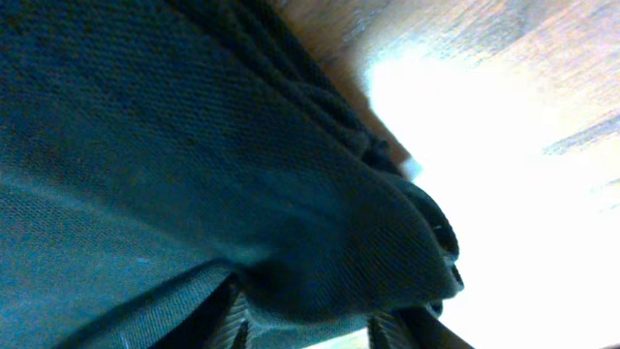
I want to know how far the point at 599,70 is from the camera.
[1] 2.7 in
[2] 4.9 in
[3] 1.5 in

1

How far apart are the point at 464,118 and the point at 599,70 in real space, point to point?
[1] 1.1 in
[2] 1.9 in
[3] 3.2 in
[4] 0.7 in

1

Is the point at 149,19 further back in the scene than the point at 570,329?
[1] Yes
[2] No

2

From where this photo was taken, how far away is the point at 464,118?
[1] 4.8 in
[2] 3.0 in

2

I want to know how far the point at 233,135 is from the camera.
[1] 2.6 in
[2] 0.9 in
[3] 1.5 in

1

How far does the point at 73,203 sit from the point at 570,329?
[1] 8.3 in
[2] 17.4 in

1

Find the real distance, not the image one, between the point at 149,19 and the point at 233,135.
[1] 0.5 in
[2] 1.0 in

2

